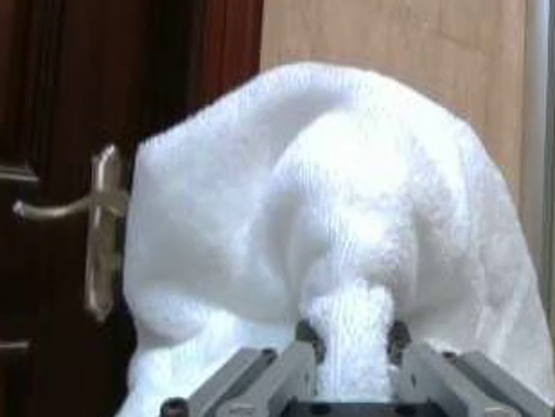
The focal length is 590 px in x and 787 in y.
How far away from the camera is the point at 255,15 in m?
0.64

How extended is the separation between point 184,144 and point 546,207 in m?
0.79

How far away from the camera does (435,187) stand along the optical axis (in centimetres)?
20.3

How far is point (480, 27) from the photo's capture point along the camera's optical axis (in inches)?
33.03

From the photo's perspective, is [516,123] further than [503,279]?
Yes

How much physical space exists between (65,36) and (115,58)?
0.06 meters

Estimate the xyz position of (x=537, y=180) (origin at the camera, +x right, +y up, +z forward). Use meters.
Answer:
(0.404, 0.033, 0.878)

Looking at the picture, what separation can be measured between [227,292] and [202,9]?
446 mm

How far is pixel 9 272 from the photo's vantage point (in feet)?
2.07

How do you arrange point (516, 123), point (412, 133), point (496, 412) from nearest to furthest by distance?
point (496, 412) < point (412, 133) < point (516, 123)

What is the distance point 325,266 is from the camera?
0.19 metres

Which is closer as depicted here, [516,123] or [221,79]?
[221,79]

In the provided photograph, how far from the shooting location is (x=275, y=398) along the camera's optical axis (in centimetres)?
14.6

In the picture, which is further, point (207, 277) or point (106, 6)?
point (106, 6)

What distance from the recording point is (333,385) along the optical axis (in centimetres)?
17.9

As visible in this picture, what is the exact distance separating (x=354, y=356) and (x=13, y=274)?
0.54m

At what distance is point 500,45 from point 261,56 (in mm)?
415

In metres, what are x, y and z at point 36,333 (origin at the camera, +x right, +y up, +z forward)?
(-0.250, -0.096, 0.644)

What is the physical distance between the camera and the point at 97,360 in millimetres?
671

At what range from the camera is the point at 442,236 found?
203mm

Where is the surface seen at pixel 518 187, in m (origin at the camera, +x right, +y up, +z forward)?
(0.378, 0.025, 0.891)

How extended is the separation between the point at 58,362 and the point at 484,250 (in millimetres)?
544

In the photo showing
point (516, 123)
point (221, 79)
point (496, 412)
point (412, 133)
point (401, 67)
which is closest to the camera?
point (496, 412)
